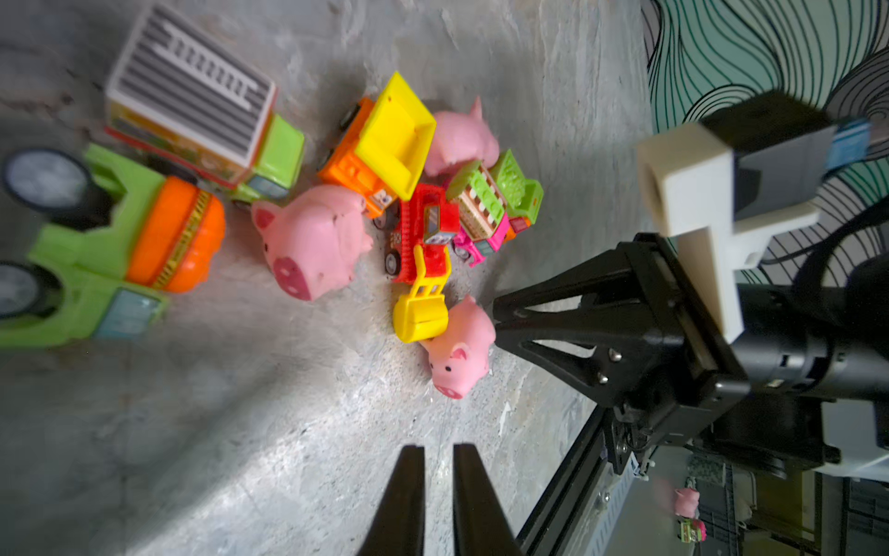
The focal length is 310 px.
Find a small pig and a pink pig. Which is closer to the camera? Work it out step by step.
Small pig: pixel (464, 142), depth ≈ 15.4 cm
Pink pig: pixel (313, 234), depth ≈ 9.7 cm
Compare the depths: 9.7 < 15.4
Answer: pink pig
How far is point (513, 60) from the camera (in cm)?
23.4
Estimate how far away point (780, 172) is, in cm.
10.6
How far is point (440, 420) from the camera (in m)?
0.179
